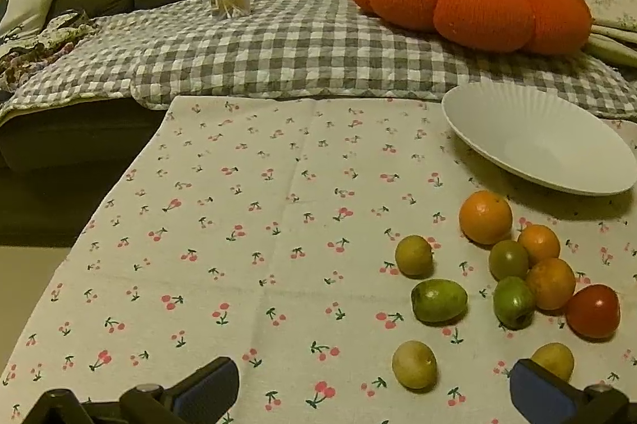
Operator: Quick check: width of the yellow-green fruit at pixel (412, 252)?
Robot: Roughly 2.5 centimeters.
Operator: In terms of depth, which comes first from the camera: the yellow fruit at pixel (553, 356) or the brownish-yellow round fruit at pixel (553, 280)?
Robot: The yellow fruit.
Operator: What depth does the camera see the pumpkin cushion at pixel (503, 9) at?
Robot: Roughly 41.6 centimeters.
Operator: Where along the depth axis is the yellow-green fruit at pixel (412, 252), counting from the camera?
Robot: Roughly 27.8 centimeters.
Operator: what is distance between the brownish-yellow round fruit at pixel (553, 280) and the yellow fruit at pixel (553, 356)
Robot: Roughly 5.6 centimeters.
